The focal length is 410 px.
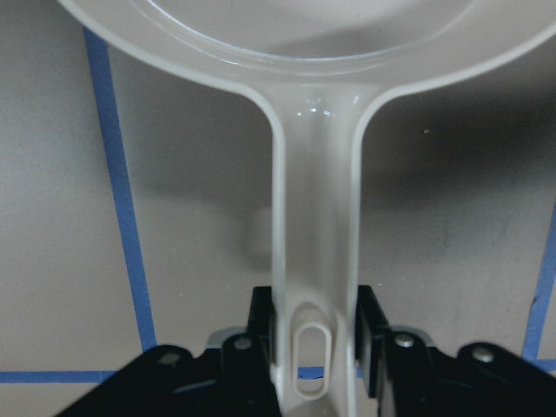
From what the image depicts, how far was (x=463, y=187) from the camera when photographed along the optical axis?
0.706ft

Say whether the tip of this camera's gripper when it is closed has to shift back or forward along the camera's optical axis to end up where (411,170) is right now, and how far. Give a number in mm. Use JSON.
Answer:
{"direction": "forward", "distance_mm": 53}

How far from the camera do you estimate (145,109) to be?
0.200 m

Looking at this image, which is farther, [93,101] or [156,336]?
[156,336]

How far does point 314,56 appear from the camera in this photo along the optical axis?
7.52 inches

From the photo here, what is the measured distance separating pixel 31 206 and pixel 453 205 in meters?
0.226

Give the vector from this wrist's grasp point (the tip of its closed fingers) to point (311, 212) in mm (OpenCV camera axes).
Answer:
(-1, -37, 1)

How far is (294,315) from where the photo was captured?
0.157 m

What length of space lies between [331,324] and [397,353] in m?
0.052

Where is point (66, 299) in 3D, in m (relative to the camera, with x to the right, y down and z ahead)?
(-0.128, 0.054, 0.237)

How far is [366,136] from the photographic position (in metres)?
0.206

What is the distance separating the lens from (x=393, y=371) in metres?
0.101

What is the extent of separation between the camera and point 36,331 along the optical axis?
24.5 centimetres

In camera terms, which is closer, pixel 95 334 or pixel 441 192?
pixel 441 192

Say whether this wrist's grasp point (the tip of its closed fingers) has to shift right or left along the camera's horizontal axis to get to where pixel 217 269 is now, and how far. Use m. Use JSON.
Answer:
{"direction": "left", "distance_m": 0.050}

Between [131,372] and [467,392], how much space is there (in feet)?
0.265

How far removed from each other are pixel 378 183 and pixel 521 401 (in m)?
0.136

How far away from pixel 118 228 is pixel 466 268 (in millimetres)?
197

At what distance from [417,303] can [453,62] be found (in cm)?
14.1

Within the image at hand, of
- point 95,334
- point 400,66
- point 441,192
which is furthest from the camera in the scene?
point 95,334

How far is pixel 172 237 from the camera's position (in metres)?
0.224

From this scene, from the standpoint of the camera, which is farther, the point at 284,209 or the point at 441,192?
the point at 441,192

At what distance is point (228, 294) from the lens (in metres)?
0.237

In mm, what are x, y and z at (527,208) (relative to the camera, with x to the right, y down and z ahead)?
(132, 0, 220)

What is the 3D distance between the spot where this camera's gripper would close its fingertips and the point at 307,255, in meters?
0.020

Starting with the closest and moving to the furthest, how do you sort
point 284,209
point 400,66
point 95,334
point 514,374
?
point 514,374, point 284,209, point 400,66, point 95,334

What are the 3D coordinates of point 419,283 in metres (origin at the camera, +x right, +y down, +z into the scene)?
(0.078, 0.044, 0.235)
